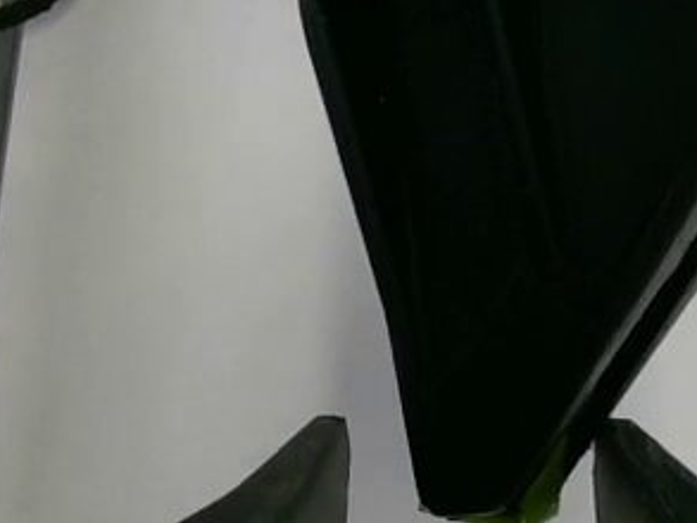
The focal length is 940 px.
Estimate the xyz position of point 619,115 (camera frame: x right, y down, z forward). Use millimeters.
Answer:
(33, -18, 113)

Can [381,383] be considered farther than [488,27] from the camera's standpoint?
Yes

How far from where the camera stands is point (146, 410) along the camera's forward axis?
0.362 metres

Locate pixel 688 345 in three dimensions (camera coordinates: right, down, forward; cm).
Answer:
(12.4, 3.1, 32.7)

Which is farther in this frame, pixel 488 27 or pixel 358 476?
pixel 358 476

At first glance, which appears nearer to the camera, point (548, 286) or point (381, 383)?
point (548, 286)

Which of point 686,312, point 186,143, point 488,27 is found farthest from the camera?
point 186,143

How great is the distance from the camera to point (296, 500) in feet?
0.359

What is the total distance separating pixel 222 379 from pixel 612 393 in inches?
9.56

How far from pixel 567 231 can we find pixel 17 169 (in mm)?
323

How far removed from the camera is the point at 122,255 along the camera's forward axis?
1.243ft

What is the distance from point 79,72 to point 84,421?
14.2 cm

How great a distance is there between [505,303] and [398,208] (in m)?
0.020

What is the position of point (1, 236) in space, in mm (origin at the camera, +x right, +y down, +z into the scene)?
(-135, -9, 390)

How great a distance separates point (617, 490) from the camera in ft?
0.397

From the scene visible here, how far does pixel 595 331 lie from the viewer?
11.5 cm

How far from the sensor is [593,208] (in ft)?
0.377

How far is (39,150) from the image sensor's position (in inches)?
15.62

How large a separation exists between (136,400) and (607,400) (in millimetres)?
260

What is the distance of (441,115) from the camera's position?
0.410 feet

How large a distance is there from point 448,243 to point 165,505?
0.257 metres

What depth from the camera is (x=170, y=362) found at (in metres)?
0.364

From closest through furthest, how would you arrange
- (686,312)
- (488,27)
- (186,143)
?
1. (488,27)
2. (686,312)
3. (186,143)
